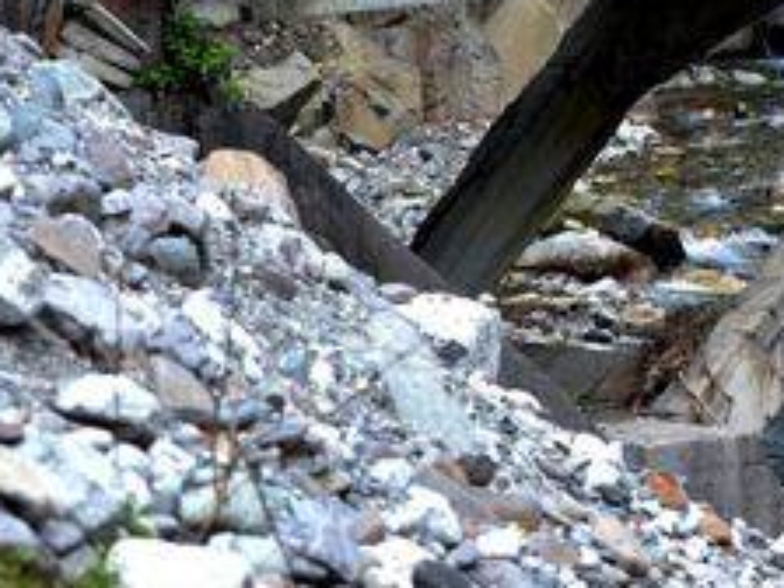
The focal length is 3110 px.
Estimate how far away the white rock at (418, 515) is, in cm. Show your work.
Edge pixels: (384, 513), (462, 540)
True span: about 31.3 cm
Span in the image = sqrt((462 - 384)^2 + (540 - 513)^2) = 83 px
Depth = focal length * true span / span in the image = 3110 * 31.3 / 83 = 1172.8 cm
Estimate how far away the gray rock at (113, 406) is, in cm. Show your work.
Edge pixels: (53, 396), (161, 409)
True span: about 38.7 cm
Span in the image = sqrt((161 - 53)^2 + (409 - 396)^2) = 109 px
Depth = focal length * true span / span in the image = 3110 * 38.7 / 109 = 1104.2 cm
